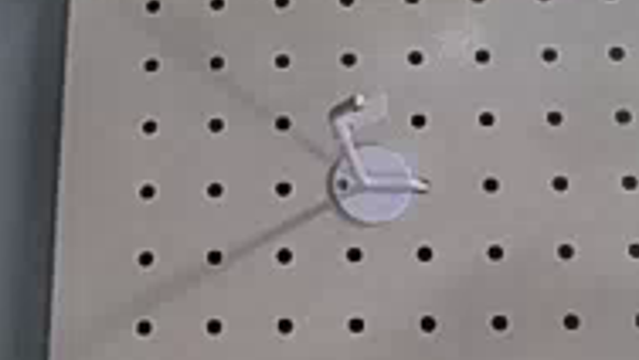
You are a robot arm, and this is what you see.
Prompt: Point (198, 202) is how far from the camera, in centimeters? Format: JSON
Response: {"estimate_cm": 31.0}

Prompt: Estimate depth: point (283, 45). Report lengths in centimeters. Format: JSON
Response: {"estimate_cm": 33.1}

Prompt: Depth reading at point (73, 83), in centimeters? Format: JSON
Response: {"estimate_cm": 32.5}

